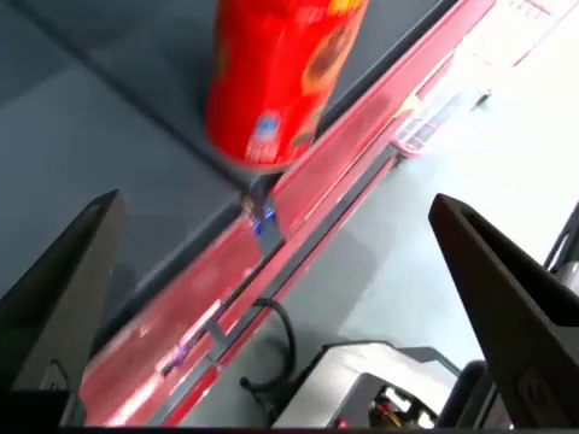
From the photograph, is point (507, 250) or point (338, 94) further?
point (338, 94)

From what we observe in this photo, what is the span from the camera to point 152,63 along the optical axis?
9.60 inches

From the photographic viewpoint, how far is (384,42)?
29.0cm

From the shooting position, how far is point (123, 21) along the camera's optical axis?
25.4cm

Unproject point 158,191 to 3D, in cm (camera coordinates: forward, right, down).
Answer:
(20.7, -7.1, -1.4)

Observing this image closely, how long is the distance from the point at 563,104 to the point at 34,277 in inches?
80.79

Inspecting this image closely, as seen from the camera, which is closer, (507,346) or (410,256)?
(507,346)

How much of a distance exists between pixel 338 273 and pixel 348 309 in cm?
11.0

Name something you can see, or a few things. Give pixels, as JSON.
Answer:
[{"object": "red shelf lip", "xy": [349, 181]}]

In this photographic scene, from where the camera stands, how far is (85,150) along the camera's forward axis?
0.684 ft

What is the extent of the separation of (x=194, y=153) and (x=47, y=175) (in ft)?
0.261

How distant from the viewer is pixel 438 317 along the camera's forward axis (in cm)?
123.2

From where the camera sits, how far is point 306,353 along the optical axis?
1086 millimetres

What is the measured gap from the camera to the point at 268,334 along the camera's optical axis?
3.511ft

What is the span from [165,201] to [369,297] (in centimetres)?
107.5

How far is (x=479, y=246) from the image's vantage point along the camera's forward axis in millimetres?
107

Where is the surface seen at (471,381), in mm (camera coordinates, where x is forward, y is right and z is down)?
(472, 207, 190)

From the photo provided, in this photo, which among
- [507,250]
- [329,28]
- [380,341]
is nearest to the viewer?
[507,250]
